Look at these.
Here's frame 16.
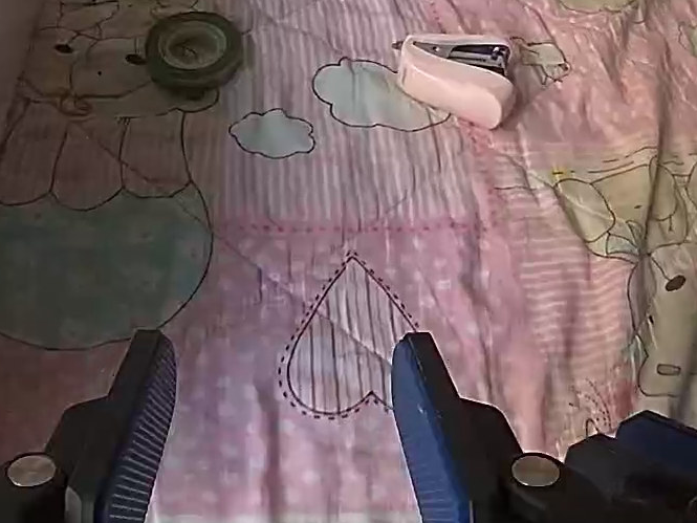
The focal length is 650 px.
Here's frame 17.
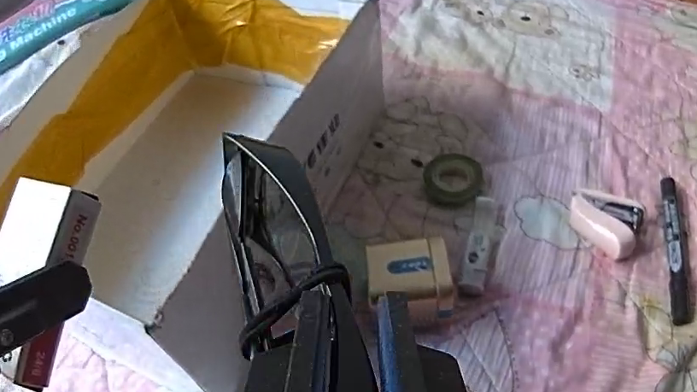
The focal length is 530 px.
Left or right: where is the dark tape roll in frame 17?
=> right
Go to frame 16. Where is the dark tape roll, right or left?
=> left
